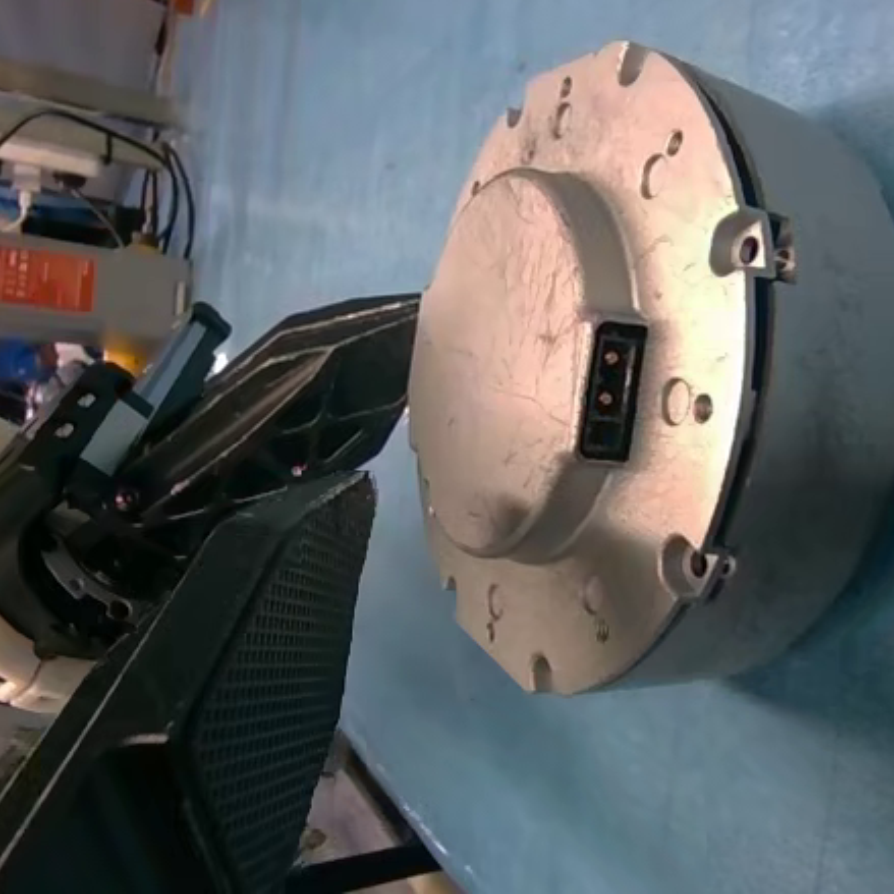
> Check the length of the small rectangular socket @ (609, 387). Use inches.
0.6 in.
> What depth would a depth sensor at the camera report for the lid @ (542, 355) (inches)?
4.1 in.
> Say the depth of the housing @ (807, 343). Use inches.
3.6 in.
